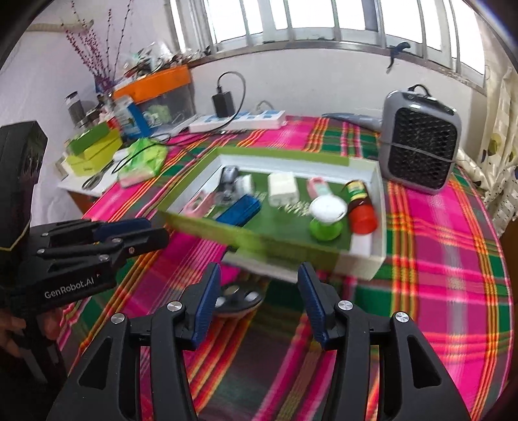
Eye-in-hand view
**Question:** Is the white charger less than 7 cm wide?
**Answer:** yes

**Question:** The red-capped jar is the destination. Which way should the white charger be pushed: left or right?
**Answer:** right

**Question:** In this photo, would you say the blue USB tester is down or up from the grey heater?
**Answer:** down

